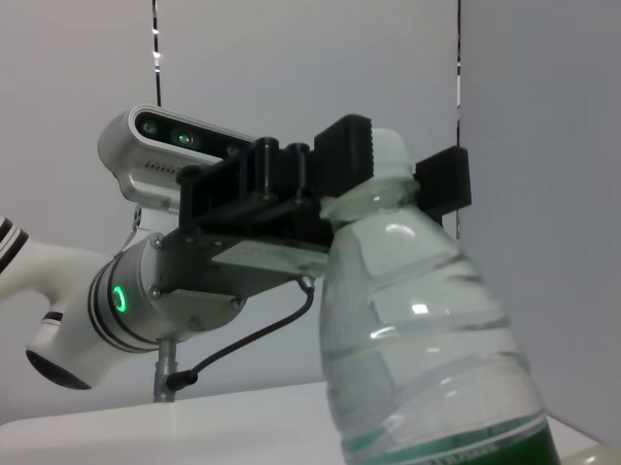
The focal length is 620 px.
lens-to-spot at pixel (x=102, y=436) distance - 659 millimeters
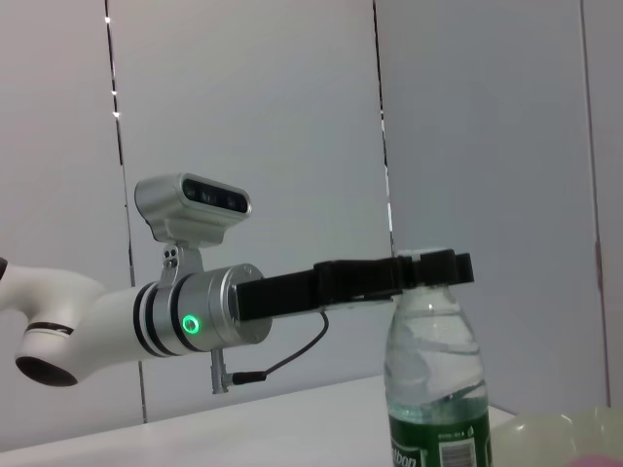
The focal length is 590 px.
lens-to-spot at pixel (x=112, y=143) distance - 799 millimeters
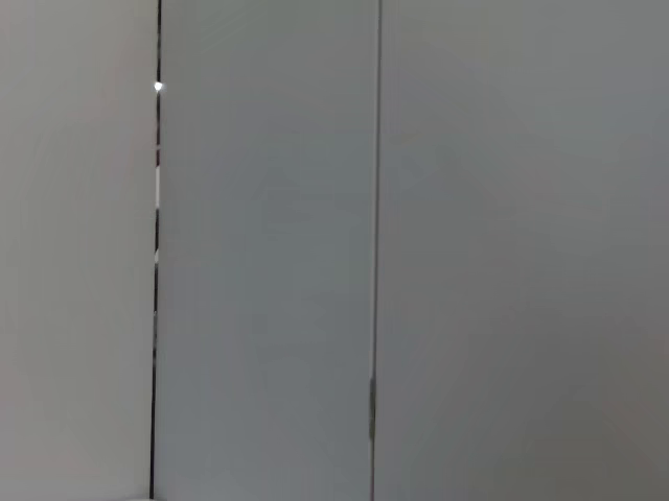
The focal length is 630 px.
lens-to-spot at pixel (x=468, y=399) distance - 412 millimeters
